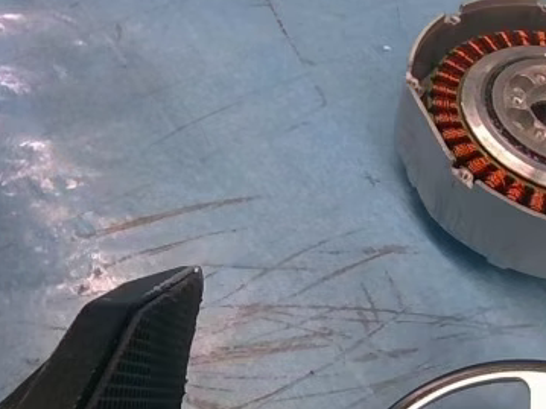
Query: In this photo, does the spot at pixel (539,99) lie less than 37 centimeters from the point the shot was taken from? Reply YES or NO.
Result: YES
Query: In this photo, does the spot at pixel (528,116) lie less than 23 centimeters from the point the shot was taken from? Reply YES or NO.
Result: YES
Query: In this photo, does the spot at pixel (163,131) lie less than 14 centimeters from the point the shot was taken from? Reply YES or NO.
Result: NO
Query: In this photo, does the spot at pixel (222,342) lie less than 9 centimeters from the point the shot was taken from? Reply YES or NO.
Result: NO
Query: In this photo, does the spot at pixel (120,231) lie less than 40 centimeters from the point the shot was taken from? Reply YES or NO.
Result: YES
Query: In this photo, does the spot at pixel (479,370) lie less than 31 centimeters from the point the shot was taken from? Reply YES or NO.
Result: YES
